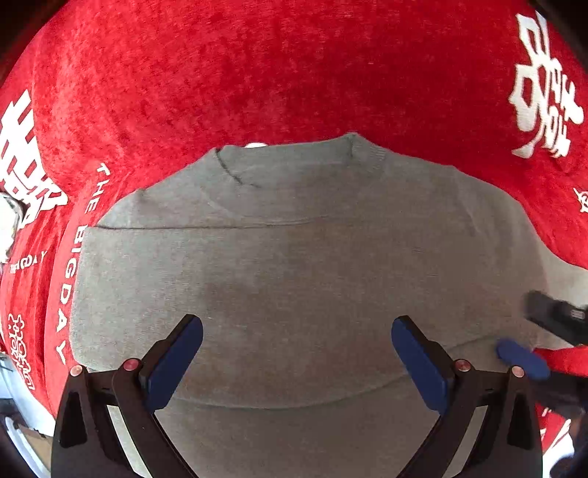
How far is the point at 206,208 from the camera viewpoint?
7.23 inches

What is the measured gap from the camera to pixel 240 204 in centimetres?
18.2

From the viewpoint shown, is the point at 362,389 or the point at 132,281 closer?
the point at 362,389

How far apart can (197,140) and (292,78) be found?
11.7 cm

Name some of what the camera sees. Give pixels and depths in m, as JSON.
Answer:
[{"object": "red cloth", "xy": [279, 74], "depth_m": 0.131}, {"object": "grey sweater", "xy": [301, 265], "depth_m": 0.160}]

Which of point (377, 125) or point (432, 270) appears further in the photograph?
point (377, 125)

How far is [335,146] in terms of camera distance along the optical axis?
0.191 m

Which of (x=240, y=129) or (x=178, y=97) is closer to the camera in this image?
(x=178, y=97)

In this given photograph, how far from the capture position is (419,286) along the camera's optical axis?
14.6 cm

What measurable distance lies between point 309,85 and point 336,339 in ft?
0.605

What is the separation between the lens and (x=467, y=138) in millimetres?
156

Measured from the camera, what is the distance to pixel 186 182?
0.196 m

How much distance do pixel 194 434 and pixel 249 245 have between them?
0.517 feet

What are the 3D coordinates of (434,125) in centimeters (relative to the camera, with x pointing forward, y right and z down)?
(15.6, 12.7, -11.4)

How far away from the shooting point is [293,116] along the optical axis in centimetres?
17.2

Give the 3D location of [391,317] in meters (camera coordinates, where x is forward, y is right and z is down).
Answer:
(0.142, 0.067, 0.045)

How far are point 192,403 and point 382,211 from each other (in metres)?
0.207

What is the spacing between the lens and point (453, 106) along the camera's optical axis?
0.128 meters
